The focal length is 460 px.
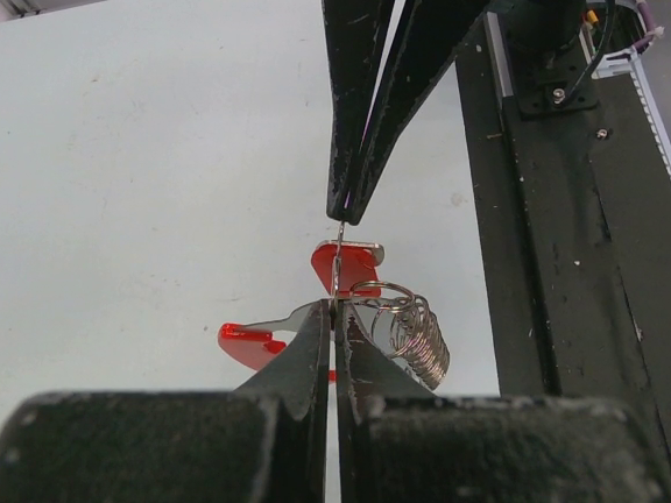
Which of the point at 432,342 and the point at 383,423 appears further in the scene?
the point at 432,342

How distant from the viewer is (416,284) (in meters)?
0.391

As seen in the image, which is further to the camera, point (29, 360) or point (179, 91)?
point (179, 91)

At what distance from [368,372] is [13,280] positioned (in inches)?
20.90

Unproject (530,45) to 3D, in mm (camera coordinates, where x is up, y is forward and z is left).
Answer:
(204, 448, -193)

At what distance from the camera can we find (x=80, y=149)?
21.72 inches

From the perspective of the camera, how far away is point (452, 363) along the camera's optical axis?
0.355 metres

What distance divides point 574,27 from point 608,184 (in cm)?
16.2

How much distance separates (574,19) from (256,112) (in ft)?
1.091

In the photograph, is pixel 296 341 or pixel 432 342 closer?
pixel 296 341

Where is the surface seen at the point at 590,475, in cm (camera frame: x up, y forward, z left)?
(-1.5, 3.1, -1.8)

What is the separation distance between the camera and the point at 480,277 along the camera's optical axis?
1.256 feet

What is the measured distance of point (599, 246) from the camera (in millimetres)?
368

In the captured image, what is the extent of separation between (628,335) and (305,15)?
503 mm

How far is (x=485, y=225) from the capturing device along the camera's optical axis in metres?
0.407

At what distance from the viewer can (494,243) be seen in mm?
397

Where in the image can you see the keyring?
(416, 330)

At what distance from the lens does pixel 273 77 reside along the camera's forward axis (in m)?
0.538
